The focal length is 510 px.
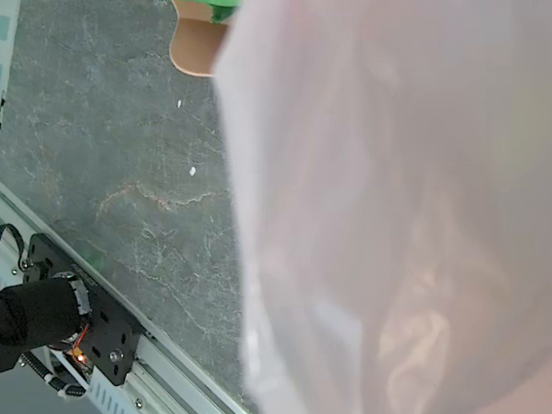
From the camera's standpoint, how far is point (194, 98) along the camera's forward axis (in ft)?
1.59

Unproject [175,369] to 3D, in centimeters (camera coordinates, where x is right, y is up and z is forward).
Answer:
(-8.7, -14.3, 52.7)

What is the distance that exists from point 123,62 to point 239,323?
0.27 meters

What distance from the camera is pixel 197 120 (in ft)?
1.59

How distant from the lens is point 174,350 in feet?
1.72

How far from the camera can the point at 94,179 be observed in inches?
23.48

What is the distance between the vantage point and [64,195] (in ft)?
2.09

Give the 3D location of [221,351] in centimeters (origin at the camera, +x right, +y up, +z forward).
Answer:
(-4.2, -11.9, 48.3)

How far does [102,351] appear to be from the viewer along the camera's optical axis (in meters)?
0.58

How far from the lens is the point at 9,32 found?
0.77m

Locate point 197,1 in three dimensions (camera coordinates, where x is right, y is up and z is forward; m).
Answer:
(-0.050, 0.136, 0.375)

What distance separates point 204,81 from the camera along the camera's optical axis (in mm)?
473

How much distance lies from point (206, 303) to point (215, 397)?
0.264 feet

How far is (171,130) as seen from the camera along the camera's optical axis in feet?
1.67
